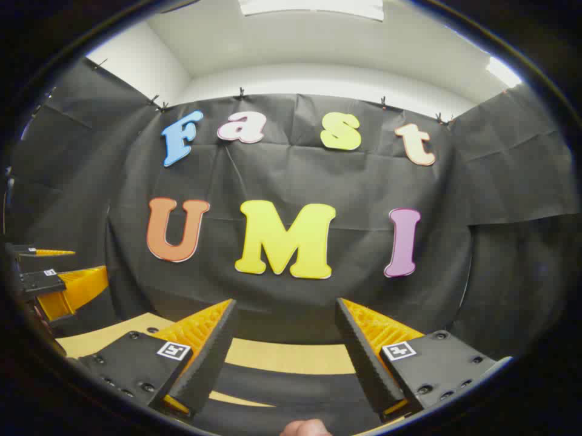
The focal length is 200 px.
Query: which of the point at (213, 102) and the point at (221, 167) does the camera see from farther away
Reply in plain English.
Result: the point at (213, 102)
Query: Along the viewing direction, how far away is the point at (448, 214)? Reply in plain English.
Result: It's roughly 0.76 m from the lens.
Query: What distance separates the point at (273, 217) from the camera? Reply in plain English.
Result: Roughly 0.81 m.
Query: distance the point at (131, 215) and the point at (188, 286)
Reply in plain English.
Result: About 0.58 m.
Query: Could you estimate how far the point at (188, 286) is from the camera? Reply in plain English.
Result: I'd estimate 0.74 m.
